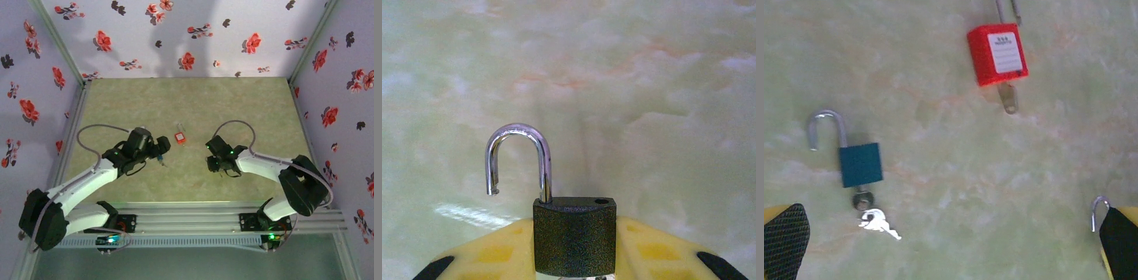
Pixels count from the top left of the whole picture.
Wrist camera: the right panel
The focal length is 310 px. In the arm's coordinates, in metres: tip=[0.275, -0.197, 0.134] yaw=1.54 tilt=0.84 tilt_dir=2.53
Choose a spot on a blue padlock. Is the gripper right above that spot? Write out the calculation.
Blue padlock: at (861, 164)
Where the gripper would land: (863, 179)
Gap right in the image ≈ -0.002 m
Gap up in the image ≈ 0.009 m
Image right, in the arm's axes = (cos(yaw), sin(yaw)) = (cos(1.54), sin(1.54)) = (0.031, 1.000)
Image up, in the arm's axes = (-sin(yaw), cos(yaw)) = (-1.000, 0.031)
Move = gap right * image right + gap up * image up = -0.002 * (0.031, 1.000) + 0.009 * (-1.000, 0.031) = (-0.009, -0.002) m
Target = tip + move = (0.275, -0.197) + (-0.009, -0.002) = (0.266, -0.199) m
Length of the move = sqrt((-0.009)^2 + (-0.002)^2) = 0.009 m
Lined up (within 0.02 m)? 0.009 < 0.02, so yes
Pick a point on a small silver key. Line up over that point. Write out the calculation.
Small silver key: at (878, 222)
Where the gripper would land: (863, 179)
Gap right in the image ≈ 0.013 m
Gap up in the image ≈ -0.029 m
Image right, in the arm's axes = (cos(yaw), sin(yaw)) = (cos(1.54), sin(1.54)) = (0.031, 1.000)
Image up, in the arm's axes = (-sin(yaw), cos(yaw)) = (-1.000, 0.031)
Move = gap right * image right + gap up * image up = 0.013 * (0.031, 1.000) + (-0.029) * (-1.000, 0.031) = (0.029, 0.012) m
Target = tip + move = (0.275, -0.197) + (0.029, 0.012) = (0.304, -0.185) m
Length of the move = sqrt(0.029^2 + 0.012^2) = 0.031 m
Already lined up (within 0.02 m)? 0.031 >= 0.02, so no
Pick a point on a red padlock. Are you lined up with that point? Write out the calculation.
Red padlock: at (997, 56)
Where the gripper would land: (863, 179)
Gap right in the image ≈ 0.093 m
Gap up in the image ≈ 0.090 m
Image right, in the arm's axes = (cos(yaw), sin(yaw)) = (cos(1.54), sin(1.54)) = (0.031, 1.000)
Image up, in the arm's axes = (-sin(yaw), cos(yaw)) = (-1.000, 0.031)
Move = gap right * image right + gap up * image up = 0.093 * (0.031, 1.000) + 0.090 * (-1.000, 0.031) = (-0.087, 0.096) m
Target = tip + move = (0.275, -0.197) + (-0.087, 0.096) = (0.188, -0.101) m
Length of the move = sqrt((-0.087)^2 + 0.096^2) = 0.130 m
Lined up (within 0.02 m)? 0.130 >= 0.02, so no
